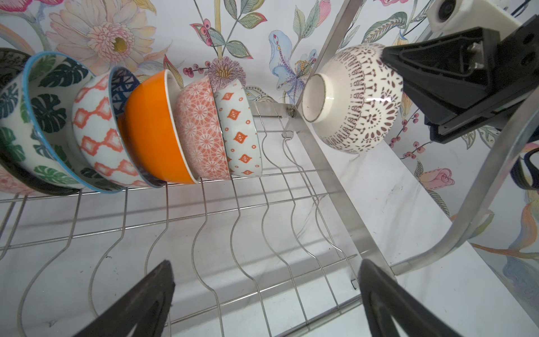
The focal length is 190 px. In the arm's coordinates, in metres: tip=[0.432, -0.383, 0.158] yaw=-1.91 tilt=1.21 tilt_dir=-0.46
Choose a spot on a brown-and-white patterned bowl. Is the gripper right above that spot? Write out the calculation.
Brown-and-white patterned bowl: pixel (352, 95)
Where the gripper would land: (223, 310)
Error right in the picture ≈ 0.074 m
Error up in the picture ≈ 0.134 m
Picture right, in the arm's axes = (cos(yaw), sin(yaw)) = (cos(-1.91), sin(-1.91)) = (-0.333, -0.943)
Picture up, in the arm's axes = (-sin(yaw), cos(yaw)) = (0.943, -0.333)
Move = error right * picture right + error up * picture up = 0.074 * (-0.333, -0.943) + 0.134 * (0.943, -0.333) = (0.102, -0.114) m
Goal = tip + move = (0.432, -0.383) + (0.102, -0.114) = (0.534, -0.497) m
Length of the move = sqrt(0.102^2 + (-0.114)^2) = 0.153 m
Lined up (within 0.02 m)? 0.153 >= 0.02, so no
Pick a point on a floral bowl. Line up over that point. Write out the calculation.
Floral bowl: pixel (102, 98)
Where the gripper would land: (223, 310)
Error right in the picture ≈ -0.127 m
Error up in the picture ≈ 0.108 m
Picture right, in the arm's axes = (cos(yaw), sin(yaw)) = (cos(-1.91), sin(-1.91)) = (-0.333, -0.943)
Picture up, in the arm's axes = (-sin(yaw), cos(yaw)) = (0.943, -0.333)
Move = error right * picture right + error up * picture up = -0.127 * (-0.333, -0.943) + 0.108 * (0.943, -0.333) = (0.144, 0.084) m
Goal = tip + move = (0.432, -0.383) + (0.144, 0.084) = (0.576, -0.299) m
Length of the move = sqrt(0.144^2 + 0.084^2) = 0.167 m
Lined up already (within 0.02 m)? 0.167 >= 0.02, so no
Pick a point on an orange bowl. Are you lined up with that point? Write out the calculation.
Orange bowl: pixel (148, 127)
Where the gripper would land: (223, 310)
Error right in the picture ≈ -0.095 m
Error up in the picture ≈ 0.105 m
Picture right, in the arm's axes = (cos(yaw), sin(yaw)) = (cos(-1.91), sin(-1.91)) = (-0.333, -0.943)
Picture up, in the arm's axes = (-sin(yaw), cos(yaw)) = (0.943, -0.333)
Move = error right * picture right + error up * picture up = -0.095 * (-0.333, -0.943) + 0.105 * (0.943, -0.333) = (0.131, 0.055) m
Goal = tip + move = (0.432, -0.383) + (0.131, 0.055) = (0.563, -0.328) m
Length of the move = sqrt(0.131^2 + 0.055^2) = 0.142 m
Lined up (within 0.02 m)? 0.142 >= 0.02, so no
